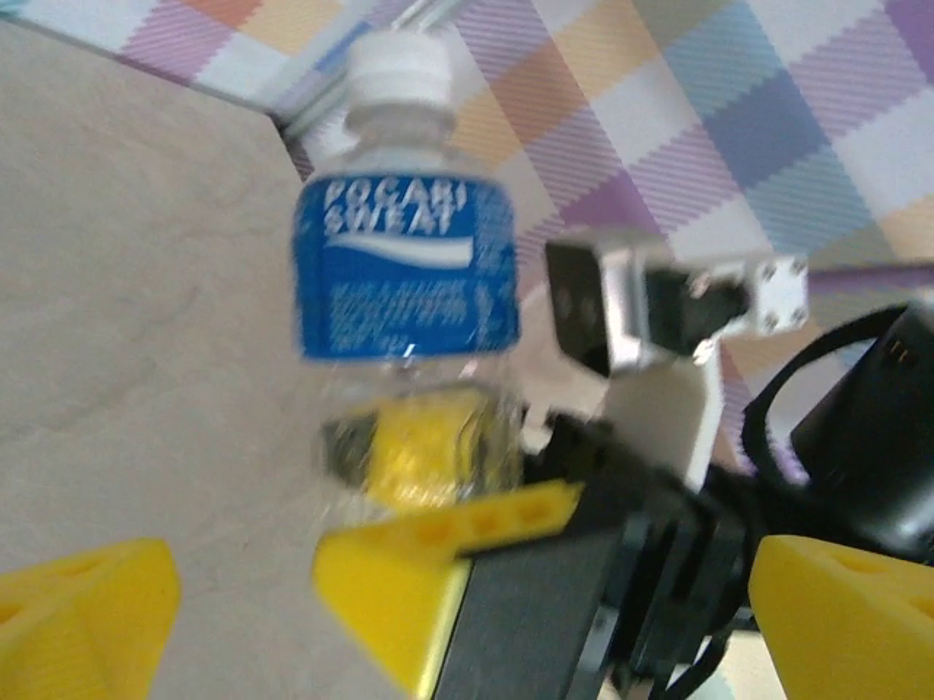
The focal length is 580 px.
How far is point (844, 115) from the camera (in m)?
0.554
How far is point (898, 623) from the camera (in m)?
0.064
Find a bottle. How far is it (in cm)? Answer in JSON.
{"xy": [403, 247], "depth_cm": 14.2}
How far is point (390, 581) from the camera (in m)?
0.126
